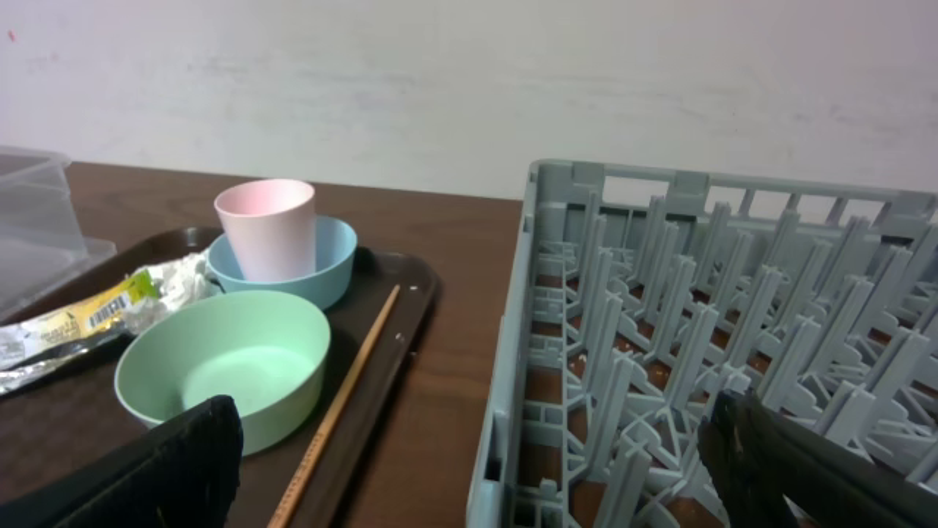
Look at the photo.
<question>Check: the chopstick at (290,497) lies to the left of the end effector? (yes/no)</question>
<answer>yes</answer>
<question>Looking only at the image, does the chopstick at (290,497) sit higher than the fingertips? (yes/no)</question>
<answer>No.</answer>
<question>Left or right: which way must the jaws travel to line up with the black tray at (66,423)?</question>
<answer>For the black tray at (66,423), it's left.</answer>
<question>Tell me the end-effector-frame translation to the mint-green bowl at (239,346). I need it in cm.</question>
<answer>Move the gripper 16.1 centimetres left, 12.4 centimetres down and 20.8 centimetres forward.</answer>
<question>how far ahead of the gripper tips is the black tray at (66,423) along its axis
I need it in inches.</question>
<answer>5.9 inches forward.</answer>
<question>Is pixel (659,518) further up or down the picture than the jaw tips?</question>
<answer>In the picture, pixel (659,518) appears further down.</answer>
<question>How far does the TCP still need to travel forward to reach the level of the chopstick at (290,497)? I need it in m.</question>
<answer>0.102 metres in the pointing direction.</answer>
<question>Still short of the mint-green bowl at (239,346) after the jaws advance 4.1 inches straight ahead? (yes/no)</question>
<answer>yes</answer>
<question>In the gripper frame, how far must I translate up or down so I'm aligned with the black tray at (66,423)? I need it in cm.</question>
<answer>For the arm to point straight at the black tray at (66,423), its up/down shift in the gripper's own frame is 14.0 centimetres down.</answer>
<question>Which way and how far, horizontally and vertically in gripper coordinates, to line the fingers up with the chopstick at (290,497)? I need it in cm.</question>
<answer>The alignment correction needed for the chopstick at (290,497) in the gripper frame is 9.2 centimetres left and 14.5 centimetres down.</answer>
